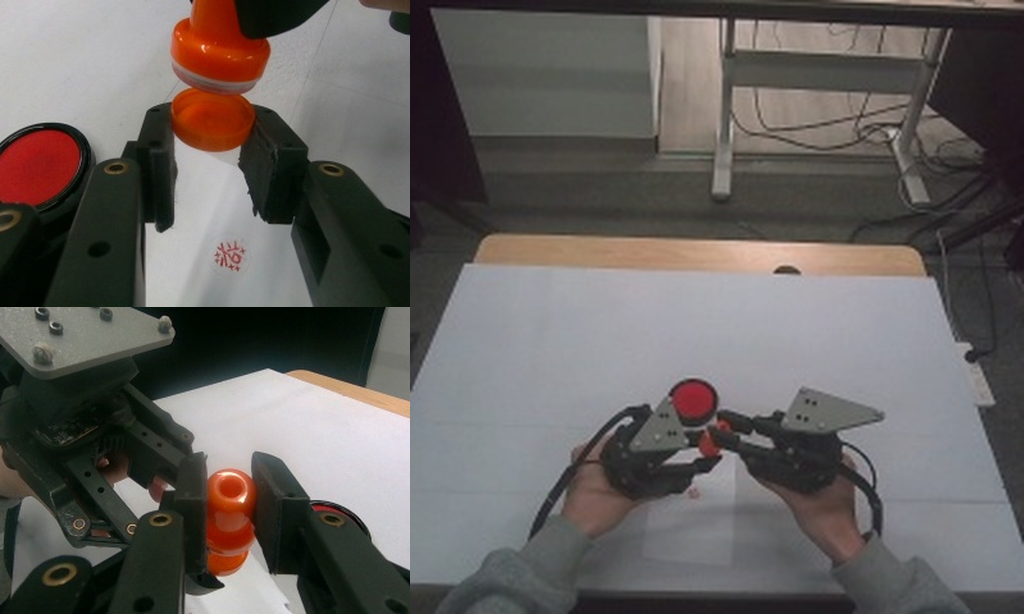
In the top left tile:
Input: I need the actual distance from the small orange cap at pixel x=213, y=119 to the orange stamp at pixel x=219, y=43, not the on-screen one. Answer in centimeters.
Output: Around 2.3 centimeters.
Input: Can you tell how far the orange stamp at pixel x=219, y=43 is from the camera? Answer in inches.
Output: Roughly 2.8 inches.
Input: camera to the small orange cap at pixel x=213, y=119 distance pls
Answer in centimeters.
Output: Roughly 8.5 centimeters.
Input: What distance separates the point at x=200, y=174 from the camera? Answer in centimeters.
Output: Roughly 18.1 centimeters from the viewpoint.
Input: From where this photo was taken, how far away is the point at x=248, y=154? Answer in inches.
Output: I'd say 3.9 inches.
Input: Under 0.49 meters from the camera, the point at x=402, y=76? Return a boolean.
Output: true
